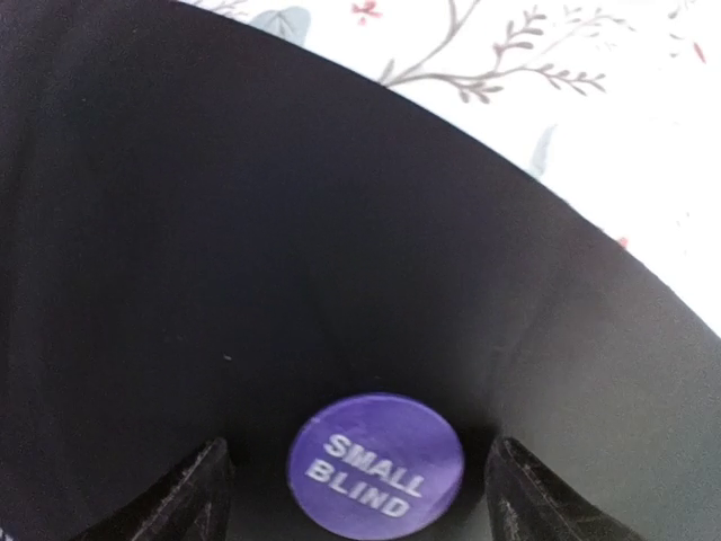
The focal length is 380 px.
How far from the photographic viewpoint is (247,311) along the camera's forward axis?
0.308 ft

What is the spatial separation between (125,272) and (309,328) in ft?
0.178

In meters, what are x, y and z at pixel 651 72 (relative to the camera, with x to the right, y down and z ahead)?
(0.102, -0.067, 0.094)

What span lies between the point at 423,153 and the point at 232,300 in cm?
6.1

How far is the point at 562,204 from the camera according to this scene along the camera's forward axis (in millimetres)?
93

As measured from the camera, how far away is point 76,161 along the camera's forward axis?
0.306 feet

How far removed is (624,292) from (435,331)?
0.059m

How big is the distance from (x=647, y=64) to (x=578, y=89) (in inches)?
1.48

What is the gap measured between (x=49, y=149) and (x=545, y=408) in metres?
0.172

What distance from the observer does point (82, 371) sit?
0.094 meters

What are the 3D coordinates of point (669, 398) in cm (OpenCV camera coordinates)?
(10.4, 4.4, 9.3)

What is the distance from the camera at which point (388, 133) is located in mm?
93

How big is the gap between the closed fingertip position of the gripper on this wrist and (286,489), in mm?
23

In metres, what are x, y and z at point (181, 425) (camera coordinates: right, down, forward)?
(-0.049, 0.045, 0.094)

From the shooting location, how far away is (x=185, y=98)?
93 millimetres

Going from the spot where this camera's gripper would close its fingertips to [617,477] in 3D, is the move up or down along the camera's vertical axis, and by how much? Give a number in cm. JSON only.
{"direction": "down", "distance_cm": 1.8}

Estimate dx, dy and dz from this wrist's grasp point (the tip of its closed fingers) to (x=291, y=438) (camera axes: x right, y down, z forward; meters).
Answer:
(-0.018, -0.006, 0.001)

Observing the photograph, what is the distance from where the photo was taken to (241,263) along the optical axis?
94 mm

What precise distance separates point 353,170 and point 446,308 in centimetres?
4.1

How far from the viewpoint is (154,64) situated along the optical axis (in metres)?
0.093

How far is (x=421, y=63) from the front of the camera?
0.308 feet

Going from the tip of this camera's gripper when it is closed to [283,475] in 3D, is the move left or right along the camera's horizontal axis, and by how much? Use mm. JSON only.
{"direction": "left", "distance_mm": 21}
